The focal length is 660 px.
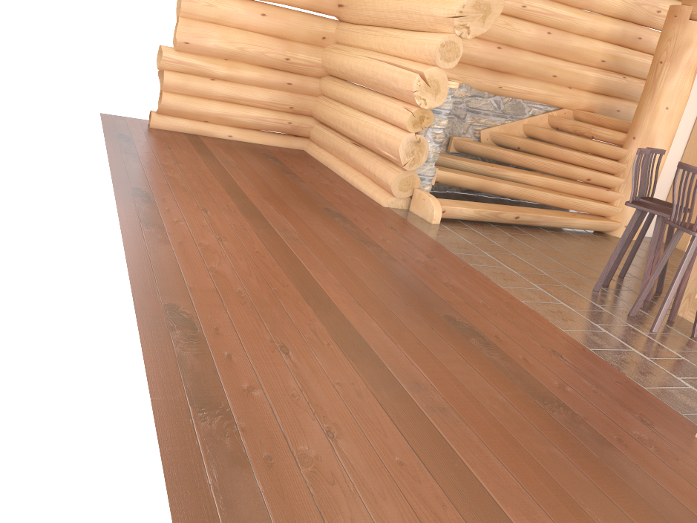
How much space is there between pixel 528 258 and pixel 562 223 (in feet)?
6.02

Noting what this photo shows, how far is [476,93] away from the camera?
8.94 meters

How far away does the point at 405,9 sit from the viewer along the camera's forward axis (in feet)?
25.1

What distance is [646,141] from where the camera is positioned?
27.9 feet

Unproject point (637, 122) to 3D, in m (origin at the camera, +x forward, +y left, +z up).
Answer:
(8.53, -3.71, 1.78)

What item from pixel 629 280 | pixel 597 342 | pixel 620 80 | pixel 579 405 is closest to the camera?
pixel 579 405

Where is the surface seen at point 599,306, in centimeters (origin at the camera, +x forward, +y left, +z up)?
(567, -215, -39)

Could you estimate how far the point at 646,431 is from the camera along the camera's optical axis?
3.65m

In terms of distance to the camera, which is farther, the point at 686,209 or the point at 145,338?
the point at 686,209

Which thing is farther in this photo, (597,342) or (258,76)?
(258,76)

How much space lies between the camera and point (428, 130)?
7.53 meters

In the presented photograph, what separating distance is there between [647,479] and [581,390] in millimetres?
848

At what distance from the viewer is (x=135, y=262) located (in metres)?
4.42

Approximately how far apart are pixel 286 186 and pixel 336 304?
3.36 m

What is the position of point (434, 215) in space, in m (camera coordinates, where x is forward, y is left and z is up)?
(7.27, -0.95, 0.50)

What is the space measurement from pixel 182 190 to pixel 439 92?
9.78 feet

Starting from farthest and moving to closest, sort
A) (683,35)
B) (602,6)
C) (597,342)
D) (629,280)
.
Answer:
(602,6) → (683,35) → (629,280) → (597,342)

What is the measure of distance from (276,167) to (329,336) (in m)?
4.90

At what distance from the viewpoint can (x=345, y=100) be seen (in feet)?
29.6

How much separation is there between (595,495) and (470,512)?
686 mm

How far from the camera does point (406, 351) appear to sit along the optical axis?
3.98 meters

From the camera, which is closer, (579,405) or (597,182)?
(579,405)

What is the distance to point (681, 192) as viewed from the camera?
518cm
